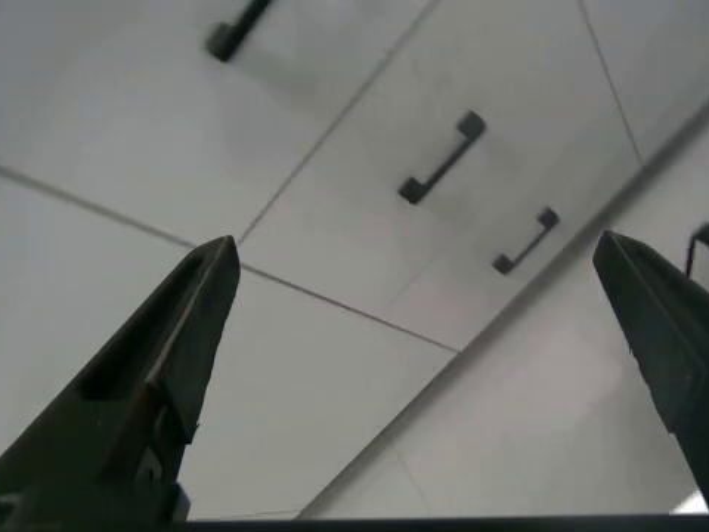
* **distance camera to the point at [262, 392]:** 0.522 meters.
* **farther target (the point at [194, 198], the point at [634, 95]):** The point at [634, 95].
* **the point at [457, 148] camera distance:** 0.438 meters.
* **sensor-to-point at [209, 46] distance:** 0.287 meters.
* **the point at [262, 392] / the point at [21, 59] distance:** 0.365 meters.
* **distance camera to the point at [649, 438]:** 0.605 meters.
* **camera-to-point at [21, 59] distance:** 0.255 meters.
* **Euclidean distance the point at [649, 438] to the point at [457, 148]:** 0.474 meters.
